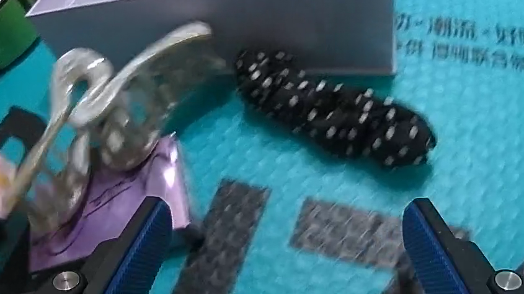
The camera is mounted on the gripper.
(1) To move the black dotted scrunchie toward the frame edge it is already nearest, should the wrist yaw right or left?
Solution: Left.
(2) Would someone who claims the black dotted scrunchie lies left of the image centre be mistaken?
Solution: Yes.
